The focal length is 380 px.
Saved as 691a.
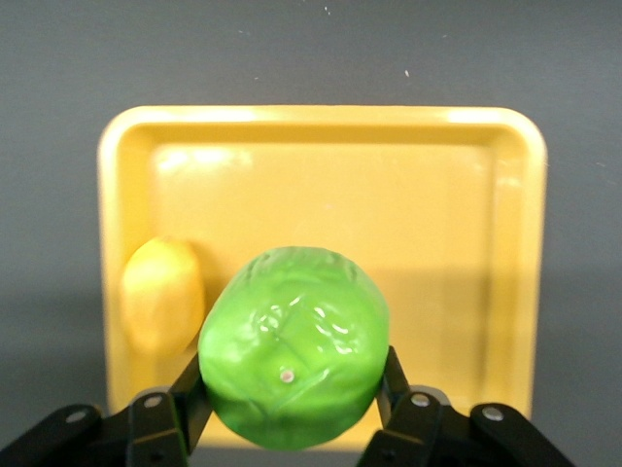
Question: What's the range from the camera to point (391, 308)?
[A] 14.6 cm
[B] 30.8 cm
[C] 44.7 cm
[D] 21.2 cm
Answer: [B] 30.8 cm

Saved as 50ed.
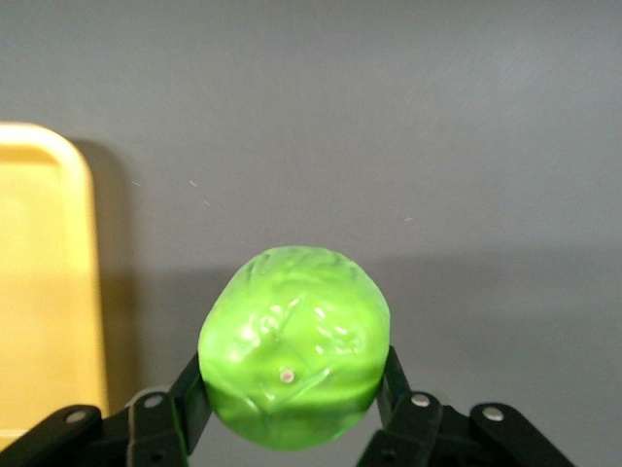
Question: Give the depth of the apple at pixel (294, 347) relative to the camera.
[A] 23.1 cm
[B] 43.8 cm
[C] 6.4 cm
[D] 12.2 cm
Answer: [D] 12.2 cm

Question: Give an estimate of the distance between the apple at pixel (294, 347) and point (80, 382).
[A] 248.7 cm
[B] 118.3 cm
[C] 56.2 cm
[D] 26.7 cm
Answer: [D] 26.7 cm

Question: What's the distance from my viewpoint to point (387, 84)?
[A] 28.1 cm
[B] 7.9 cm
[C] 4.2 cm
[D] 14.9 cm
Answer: [A] 28.1 cm

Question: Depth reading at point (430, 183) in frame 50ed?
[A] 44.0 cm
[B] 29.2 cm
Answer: [B] 29.2 cm

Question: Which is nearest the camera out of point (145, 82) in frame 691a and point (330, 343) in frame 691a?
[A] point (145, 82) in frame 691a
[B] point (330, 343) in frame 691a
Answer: [B] point (330, 343) in frame 691a

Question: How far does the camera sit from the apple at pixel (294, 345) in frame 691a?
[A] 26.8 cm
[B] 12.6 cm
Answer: [B] 12.6 cm

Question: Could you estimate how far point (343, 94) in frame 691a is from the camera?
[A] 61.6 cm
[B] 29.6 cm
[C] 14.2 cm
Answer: [B] 29.6 cm

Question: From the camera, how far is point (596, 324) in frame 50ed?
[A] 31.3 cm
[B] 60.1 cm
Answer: [A] 31.3 cm

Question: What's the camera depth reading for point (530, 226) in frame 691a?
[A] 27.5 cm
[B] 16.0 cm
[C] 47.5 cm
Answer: [A] 27.5 cm

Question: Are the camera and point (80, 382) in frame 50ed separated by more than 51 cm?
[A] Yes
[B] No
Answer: [B] No

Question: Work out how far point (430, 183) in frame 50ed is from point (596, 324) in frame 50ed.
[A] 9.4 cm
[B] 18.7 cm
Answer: [B] 18.7 cm

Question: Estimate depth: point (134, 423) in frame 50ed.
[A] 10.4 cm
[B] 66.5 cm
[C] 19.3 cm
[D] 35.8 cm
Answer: [A] 10.4 cm

